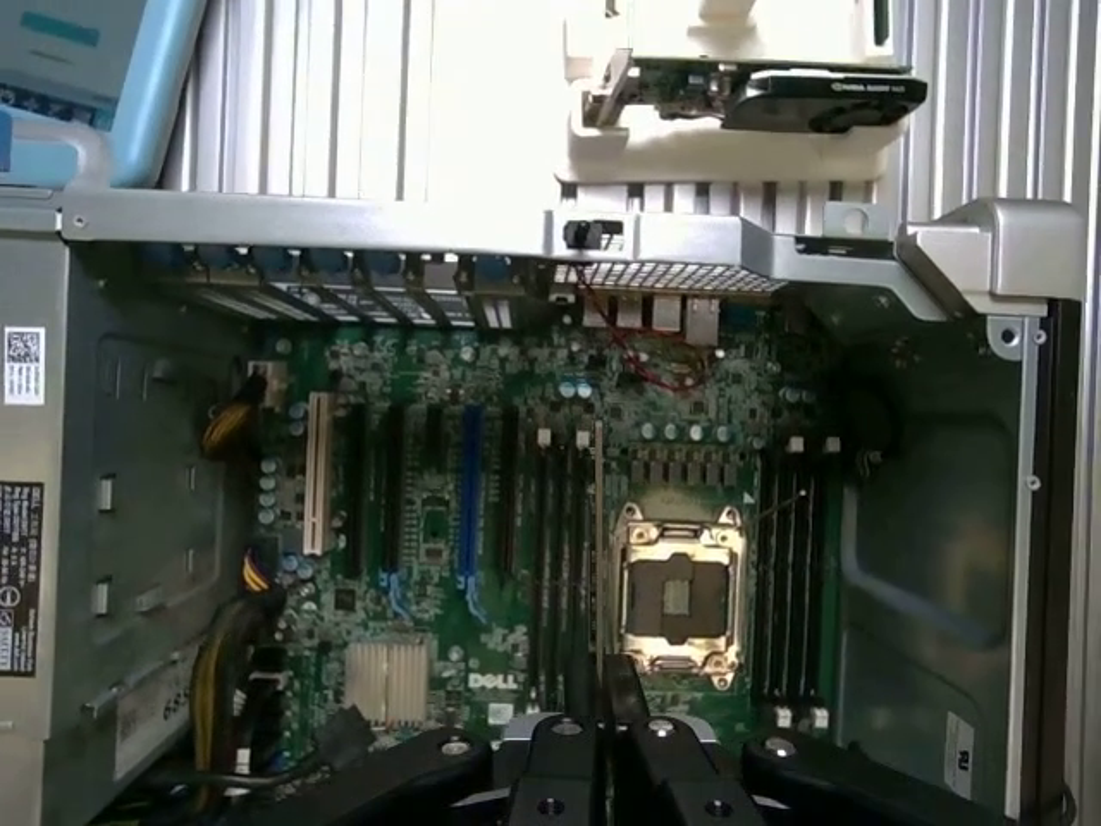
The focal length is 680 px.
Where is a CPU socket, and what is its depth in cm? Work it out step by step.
Location: (682, 580)
Opposite edges: (676, 672), (681, 522)
Size in pixels = sqrt((681 - 676)^2 + (672 - 522)^2) = 150 px
Actual size ≈ 8.3 cm
Depth = focal length * actual size / size in pixels = 680 * 8.3 / 150 = 37.6 cm
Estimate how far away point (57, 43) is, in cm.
35.3
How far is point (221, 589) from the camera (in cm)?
34.4
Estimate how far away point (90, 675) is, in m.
0.241
